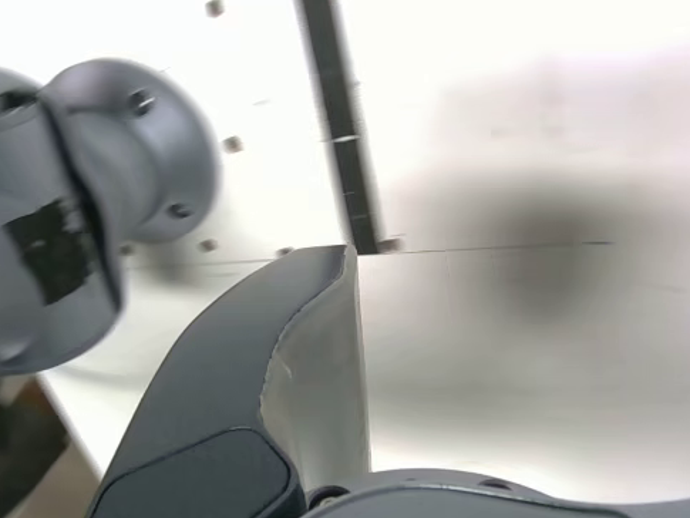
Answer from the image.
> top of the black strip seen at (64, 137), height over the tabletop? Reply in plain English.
Measured up from the tabletop, the highest point of the black strip seen at (64, 137) is at 0.085 metres.
